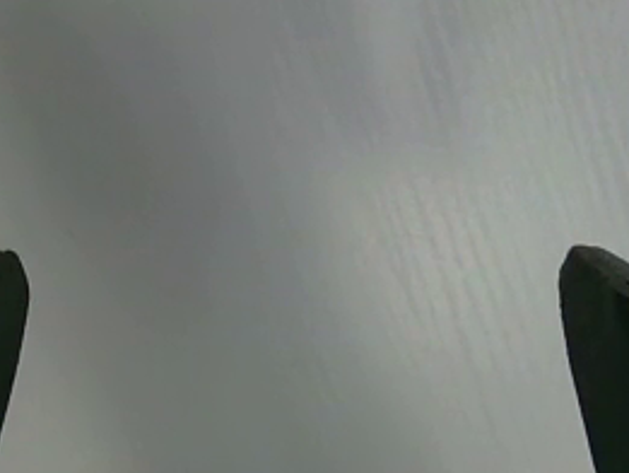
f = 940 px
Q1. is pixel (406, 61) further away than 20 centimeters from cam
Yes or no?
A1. yes

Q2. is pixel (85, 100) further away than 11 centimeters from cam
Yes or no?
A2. yes

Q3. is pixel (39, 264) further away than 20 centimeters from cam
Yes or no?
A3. yes

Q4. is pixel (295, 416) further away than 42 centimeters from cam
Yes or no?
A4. no

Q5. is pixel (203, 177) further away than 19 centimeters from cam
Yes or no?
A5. yes

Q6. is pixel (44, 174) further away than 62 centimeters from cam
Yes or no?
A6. no

